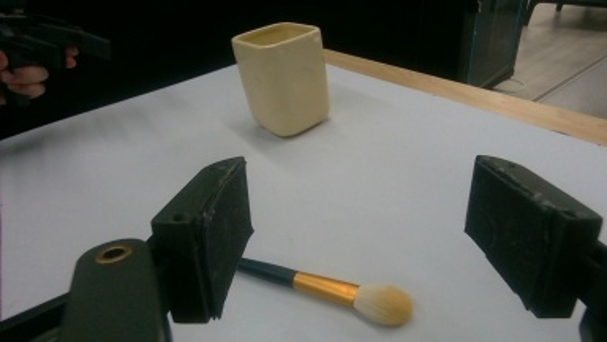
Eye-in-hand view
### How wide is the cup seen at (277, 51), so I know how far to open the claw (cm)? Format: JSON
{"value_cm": 9.7}

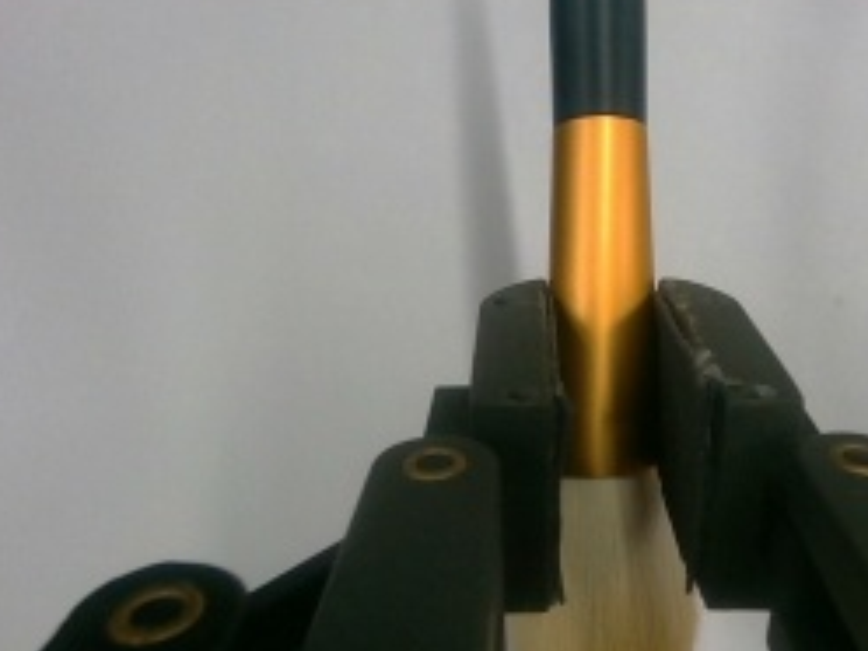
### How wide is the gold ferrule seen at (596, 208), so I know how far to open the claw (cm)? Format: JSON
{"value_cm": 1.1}

